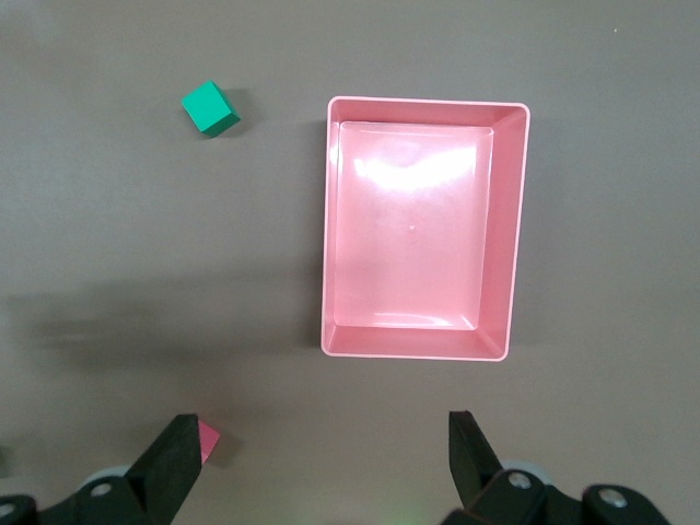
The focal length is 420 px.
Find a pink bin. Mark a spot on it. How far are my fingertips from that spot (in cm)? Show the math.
Where the fingertips would meet: at (324, 418), depth ≈ 16.4 cm
Pink bin: at (515, 229), depth ≈ 52.6 cm
Forward = object depth − fingertip depth = 52.6 − 16.4 = 36.2 cm
Right of the fingertips ≈ 21.4 cm
Down from the fingertips ≈ -10.4 cm
Straight-line distance = √(forward² + right² + down²) = √(36.2² + 21.4² + (-10.4)²) = 43.3 cm
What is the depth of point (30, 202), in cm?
61.8
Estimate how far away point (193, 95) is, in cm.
54.5
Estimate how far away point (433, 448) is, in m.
0.679
